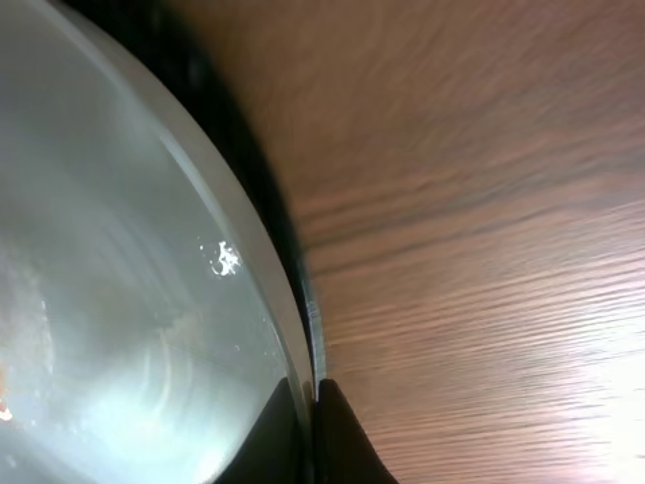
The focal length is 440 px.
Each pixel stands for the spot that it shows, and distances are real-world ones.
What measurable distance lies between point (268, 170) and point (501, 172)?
0.251 ft

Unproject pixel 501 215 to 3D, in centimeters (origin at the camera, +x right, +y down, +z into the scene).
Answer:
(5.8, -0.8, 14.3)

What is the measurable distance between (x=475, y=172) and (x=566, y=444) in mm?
104

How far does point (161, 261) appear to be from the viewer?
4.47 inches

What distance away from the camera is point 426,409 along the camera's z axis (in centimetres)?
16.3

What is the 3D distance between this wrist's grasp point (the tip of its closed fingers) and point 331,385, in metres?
0.011

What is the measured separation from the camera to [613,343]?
0.147 metres

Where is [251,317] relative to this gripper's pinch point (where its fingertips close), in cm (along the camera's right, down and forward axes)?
(-1.4, -1.6, 1.4)

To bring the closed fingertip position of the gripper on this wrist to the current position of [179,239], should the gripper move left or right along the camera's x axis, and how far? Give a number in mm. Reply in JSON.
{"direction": "left", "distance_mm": 33}

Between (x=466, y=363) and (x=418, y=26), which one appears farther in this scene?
(x=466, y=363)

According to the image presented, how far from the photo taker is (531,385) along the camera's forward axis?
0.508 feet

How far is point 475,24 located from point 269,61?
6.4 cm

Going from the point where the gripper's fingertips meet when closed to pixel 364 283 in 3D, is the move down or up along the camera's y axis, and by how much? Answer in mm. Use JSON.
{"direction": "up", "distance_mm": 20}

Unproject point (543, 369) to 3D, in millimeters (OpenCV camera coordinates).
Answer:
(76, 44, 153)

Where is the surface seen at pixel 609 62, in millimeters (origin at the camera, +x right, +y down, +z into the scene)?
(83, -52, 129)

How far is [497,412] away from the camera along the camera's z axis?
159 millimetres

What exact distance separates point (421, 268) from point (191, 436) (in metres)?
0.090

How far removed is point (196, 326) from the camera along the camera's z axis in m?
0.115

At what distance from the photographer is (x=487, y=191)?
142 mm

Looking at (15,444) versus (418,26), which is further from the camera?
(15,444)

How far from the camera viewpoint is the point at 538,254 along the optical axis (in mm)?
144

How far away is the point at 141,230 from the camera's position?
0.113m

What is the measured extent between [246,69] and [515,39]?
0.084 metres
